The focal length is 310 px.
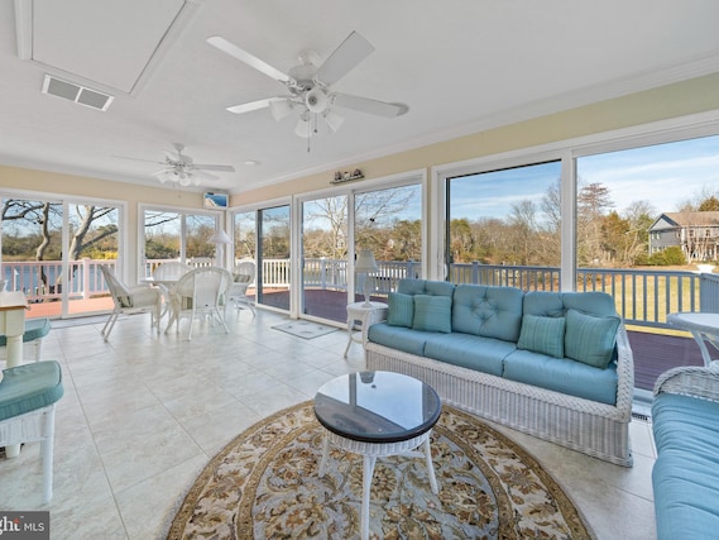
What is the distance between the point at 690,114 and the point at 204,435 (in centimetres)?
410

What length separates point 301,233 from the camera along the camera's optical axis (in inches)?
217

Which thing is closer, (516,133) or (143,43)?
(143,43)

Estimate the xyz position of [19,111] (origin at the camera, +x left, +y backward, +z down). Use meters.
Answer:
(3.39, -3.21, -1.57)

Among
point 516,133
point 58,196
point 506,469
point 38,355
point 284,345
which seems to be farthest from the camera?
point 58,196

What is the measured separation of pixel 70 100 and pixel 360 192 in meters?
3.17

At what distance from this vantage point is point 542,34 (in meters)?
1.99

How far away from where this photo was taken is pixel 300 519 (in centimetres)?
139

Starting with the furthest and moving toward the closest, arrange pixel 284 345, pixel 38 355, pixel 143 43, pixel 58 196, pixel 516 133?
pixel 58 196 → pixel 284 345 → pixel 516 133 → pixel 38 355 → pixel 143 43

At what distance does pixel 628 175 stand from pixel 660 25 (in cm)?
123

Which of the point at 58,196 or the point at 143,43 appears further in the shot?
the point at 58,196

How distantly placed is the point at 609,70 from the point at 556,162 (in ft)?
2.60

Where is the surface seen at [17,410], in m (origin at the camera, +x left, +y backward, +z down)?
(1.53, -1.44, 0.63)

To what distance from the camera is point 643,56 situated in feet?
7.16

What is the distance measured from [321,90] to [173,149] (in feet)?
10.4

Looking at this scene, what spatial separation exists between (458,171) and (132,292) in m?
4.42

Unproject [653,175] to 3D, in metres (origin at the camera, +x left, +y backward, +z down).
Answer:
(-2.54, -2.66, -0.82)

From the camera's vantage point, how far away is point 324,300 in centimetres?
616

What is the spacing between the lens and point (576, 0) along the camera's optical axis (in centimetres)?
171

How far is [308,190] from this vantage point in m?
5.24

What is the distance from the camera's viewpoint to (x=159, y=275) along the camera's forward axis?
5.45 meters

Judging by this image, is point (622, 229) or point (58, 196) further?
point (58, 196)

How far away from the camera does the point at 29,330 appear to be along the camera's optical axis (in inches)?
97.7
